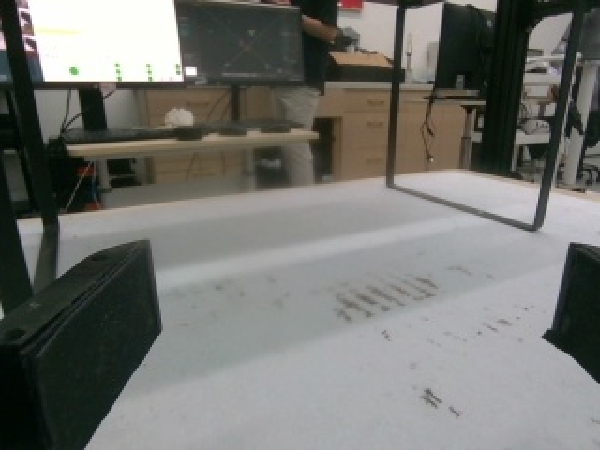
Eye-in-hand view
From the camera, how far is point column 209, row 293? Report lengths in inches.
That's 9.1 in.
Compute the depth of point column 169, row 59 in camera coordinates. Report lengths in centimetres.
About 142.7 cm.
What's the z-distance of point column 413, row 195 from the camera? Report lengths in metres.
0.457 m, roughly.
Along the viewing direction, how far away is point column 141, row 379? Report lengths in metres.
Close to 0.163 m.
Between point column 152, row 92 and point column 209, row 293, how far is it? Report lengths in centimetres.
Estimated: 227.2 cm.
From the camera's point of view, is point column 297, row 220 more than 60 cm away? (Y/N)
N
